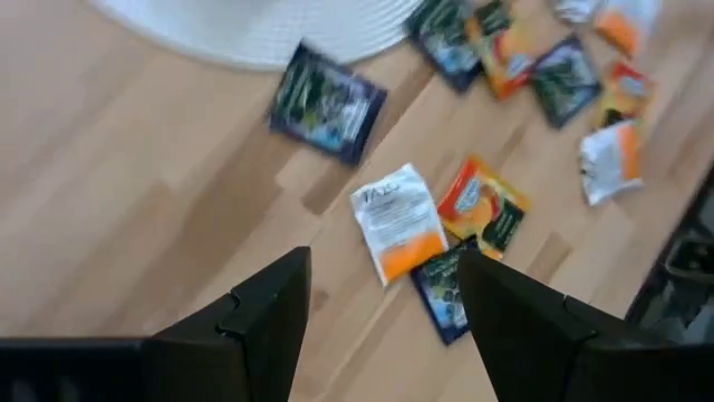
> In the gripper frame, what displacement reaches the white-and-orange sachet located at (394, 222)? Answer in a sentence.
Move the gripper 0.016m right, 0.055m down and 0.164m forward.
